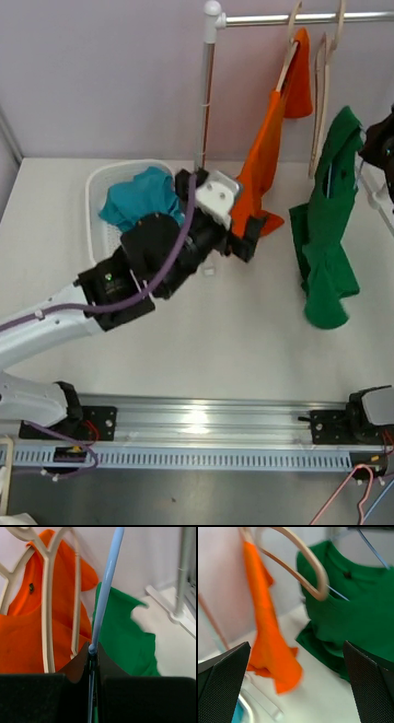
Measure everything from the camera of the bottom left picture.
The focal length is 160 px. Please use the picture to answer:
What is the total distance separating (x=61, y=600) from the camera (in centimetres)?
40.6

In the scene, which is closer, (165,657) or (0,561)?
(0,561)

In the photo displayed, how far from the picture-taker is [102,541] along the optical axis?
48.6cm

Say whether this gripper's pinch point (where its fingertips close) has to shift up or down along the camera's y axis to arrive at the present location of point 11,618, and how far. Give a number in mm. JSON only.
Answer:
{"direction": "up", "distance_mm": 29}

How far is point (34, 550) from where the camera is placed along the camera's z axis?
32.9cm

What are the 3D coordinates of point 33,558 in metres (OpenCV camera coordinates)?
(-0.135, -0.139, 0.331)

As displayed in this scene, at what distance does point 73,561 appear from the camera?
455 mm

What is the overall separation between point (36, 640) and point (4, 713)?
1.010ft

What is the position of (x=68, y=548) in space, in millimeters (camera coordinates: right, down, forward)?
(-79, -207, 429)

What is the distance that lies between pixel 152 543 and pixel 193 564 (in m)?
0.210

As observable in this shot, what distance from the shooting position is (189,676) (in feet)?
1.617

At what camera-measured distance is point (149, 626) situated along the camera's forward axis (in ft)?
2.027

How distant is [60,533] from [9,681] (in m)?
0.340

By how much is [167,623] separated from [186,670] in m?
0.179

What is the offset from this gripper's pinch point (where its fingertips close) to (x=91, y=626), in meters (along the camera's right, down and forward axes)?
(-0.022, -0.011, 0.460)

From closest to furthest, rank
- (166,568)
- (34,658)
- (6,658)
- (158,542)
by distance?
(6,658) < (34,658) < (158,542) < (166,568)

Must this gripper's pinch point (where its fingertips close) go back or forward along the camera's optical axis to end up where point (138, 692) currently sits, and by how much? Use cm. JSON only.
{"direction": "back", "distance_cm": 11.7}

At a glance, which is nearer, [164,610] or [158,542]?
[158,542]

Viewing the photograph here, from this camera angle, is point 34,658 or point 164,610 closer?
point 34,658

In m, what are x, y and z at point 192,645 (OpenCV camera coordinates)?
(0.315, 0.068, 0.533)

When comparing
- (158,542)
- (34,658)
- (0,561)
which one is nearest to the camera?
(34,658)

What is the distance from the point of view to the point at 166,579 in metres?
0.672

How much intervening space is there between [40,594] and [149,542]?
0.399 metres

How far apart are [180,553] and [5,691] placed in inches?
16.52

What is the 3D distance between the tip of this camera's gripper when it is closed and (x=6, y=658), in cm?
18.3

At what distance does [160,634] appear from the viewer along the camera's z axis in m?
0.588

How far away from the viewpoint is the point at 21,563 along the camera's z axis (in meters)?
0.303
